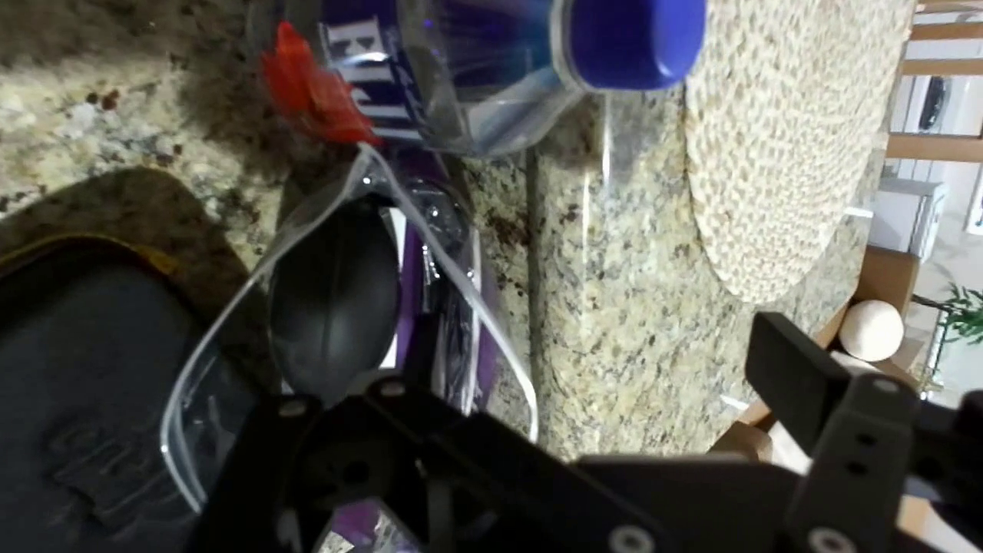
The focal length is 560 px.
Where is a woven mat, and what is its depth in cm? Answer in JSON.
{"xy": [776, 139], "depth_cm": 35.1}
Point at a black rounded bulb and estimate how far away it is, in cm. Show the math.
Location: (334, 303)
Edges: (274, 360), (397, 253)
Apparent size = √((397 - 274)² + (360 - 253)²) = 163 px
Actual size ≈ 6.2 cm
Distance = focal length × actual size / apparent size = 560 × 6.2 / 163 = 21.3 cm
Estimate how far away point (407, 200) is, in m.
0.187
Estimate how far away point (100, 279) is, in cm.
17.6
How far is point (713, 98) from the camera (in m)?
0.282
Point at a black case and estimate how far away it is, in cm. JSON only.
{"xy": [100, 384], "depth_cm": 17.6}
